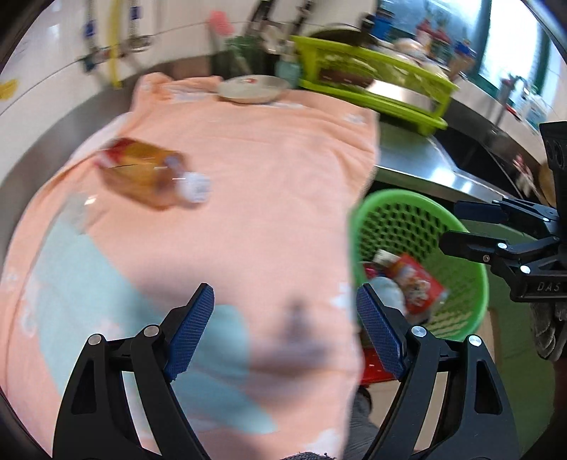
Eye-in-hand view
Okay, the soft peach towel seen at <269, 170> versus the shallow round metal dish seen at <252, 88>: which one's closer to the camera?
It looks like the soft peach towel is nearer.

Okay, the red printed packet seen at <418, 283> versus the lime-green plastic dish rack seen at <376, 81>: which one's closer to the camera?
It looks like the red printed packet is nearer.

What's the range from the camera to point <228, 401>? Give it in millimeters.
It's about 123 mm away.

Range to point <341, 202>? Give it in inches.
It's roughly 10.4 in from the lens.

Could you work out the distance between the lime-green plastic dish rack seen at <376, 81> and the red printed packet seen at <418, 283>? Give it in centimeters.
roughly 42.3 cm

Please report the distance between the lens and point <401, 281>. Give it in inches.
Maybe 13.0 in.

